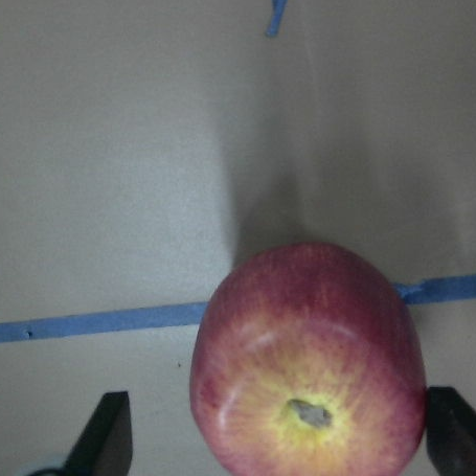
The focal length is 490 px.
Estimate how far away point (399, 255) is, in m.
0.177
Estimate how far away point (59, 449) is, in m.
0.240
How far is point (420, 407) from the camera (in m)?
0.132
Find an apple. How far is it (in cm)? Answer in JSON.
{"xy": [308, 384], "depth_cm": 12.9}
